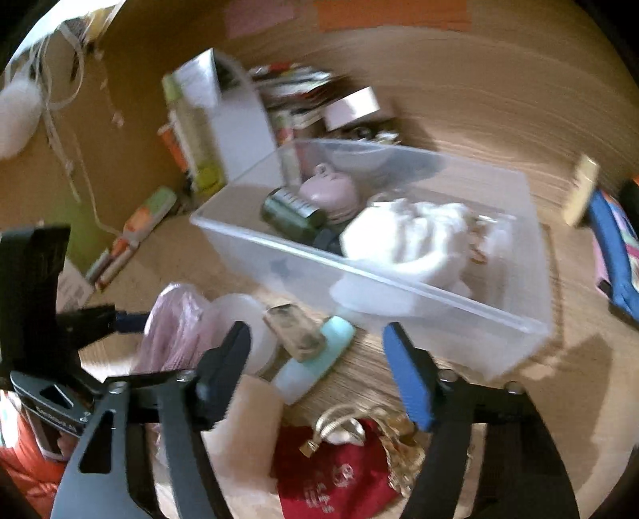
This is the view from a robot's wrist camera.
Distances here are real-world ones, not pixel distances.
Length of the straight line joining the spot at (391, 436) and the spot at (406, 278)? Roughly 8.8 centimeters.
Are the camera and the spot at (207, 372) separated by more than 10 centimeters? (Y/N) N.
What's the camera's distance to the spot at (461, 367)? Roughly 14.1 centimeters.
What is the depth value of the spot at (309, 83)? Roughly 23.6 centimeters.
quick q: the spot at (330, 102) farther from cam than the spot at (406, 278)? (Y/N) Y.
